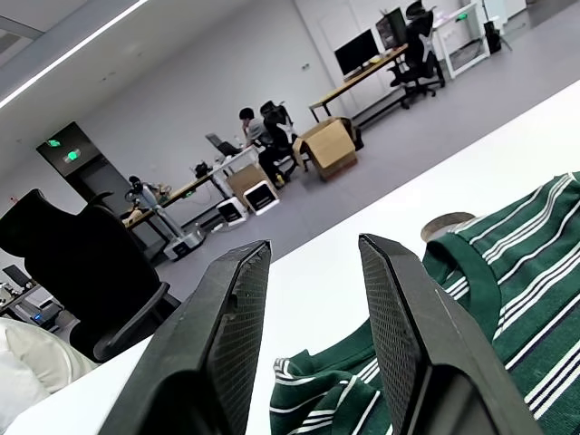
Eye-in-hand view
<question>Where along the depth axis is the surface at column 554, row 420, counting from the camera?</question>
<answer>14.0 cm.</answer>
<question>How much farther away does the surface at column 536, row 131 sit than the surface at column 371, row 404?</question>
<answer>19.4 cm.</answer>
<question>What's the distance from my viewpoint to the surface at column 410, row 291?</question>
<answer>6.4 cm.</answer>
